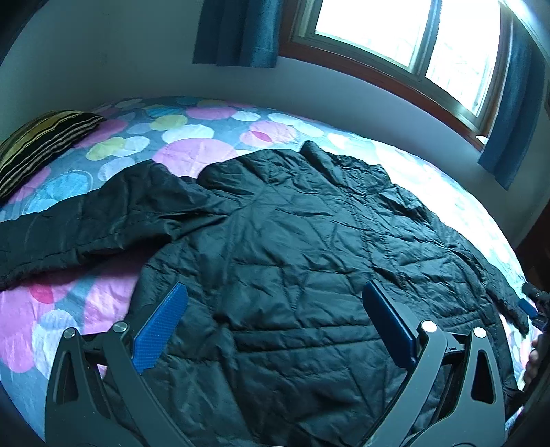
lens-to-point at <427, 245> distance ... 12.4 inches
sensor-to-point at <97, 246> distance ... 6.6 inches
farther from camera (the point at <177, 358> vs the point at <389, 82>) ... The point at <389, 82>
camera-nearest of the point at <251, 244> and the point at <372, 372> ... The point at <372, 372>
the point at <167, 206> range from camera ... 8.4 inches
